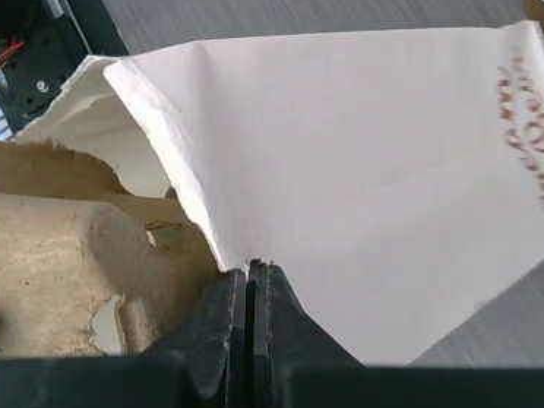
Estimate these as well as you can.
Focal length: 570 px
Q1. Based on this photo, what's the distance between the spot at pixel (391, 255) and the spot at pixel (12, 326)? Use m.
A1. Roughly 0.117 m

Q2. How far is the spot at pixel (391, 255) from me, looking through this camera? Use m.
A2. Roughly 0.186 m

Q3. What distance is the spot at pixel (338, 266) from the camera at? Use m.
A3. Roughly 0.171 m

Q4. What depth does the camera see the spot at pixel (12, 326) at? Use m.
A4. Roughly 0.112 m

